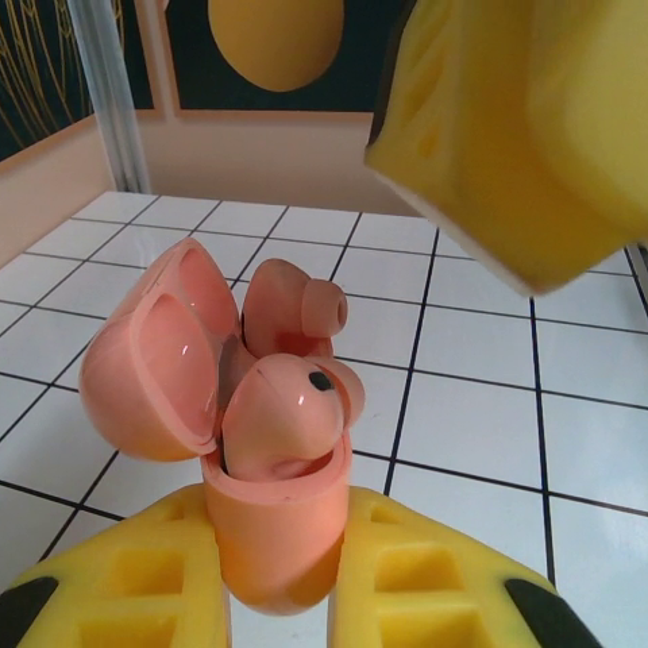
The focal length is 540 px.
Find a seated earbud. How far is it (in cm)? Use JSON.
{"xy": [285, 421], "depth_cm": 7.0}
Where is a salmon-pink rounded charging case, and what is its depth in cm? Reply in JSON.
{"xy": [165, 361], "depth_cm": 7.6}
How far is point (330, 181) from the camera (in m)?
0.76
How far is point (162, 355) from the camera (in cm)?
7.6
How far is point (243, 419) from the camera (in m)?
0.07
